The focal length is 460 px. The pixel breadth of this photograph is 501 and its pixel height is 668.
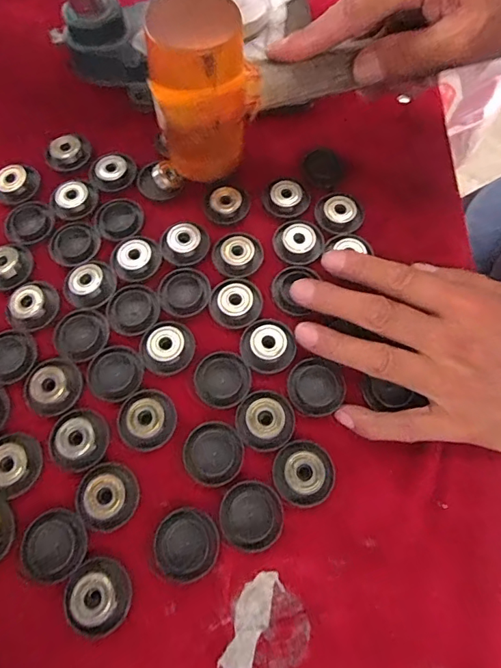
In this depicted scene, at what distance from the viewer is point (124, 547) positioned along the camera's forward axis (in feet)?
0.829

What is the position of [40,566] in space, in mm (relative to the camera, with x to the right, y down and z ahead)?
(-107, 117, 246)

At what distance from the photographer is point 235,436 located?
0.267 m

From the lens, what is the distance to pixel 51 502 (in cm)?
25.7

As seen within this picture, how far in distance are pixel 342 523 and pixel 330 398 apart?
0.065 meters

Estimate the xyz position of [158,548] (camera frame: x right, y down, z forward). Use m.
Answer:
(-0.048, 0.110, 0.251)

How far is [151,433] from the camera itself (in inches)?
10.29

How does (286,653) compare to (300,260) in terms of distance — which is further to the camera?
(300,260)

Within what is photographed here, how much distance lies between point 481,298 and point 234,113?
0.580ft

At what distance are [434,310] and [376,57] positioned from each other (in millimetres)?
151

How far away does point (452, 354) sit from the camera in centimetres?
25.3

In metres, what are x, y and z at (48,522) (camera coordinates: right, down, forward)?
(-0.107, 0.098, 0.254)

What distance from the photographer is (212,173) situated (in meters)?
0.306

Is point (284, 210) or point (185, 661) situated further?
point (284, 210)

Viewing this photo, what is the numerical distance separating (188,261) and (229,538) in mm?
165

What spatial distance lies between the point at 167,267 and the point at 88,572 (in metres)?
0.175

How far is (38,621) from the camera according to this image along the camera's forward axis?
248 millimetres

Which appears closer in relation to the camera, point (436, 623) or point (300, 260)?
point (436, 623)

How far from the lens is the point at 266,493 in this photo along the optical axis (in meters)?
0.258

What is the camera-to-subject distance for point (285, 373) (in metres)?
0.278
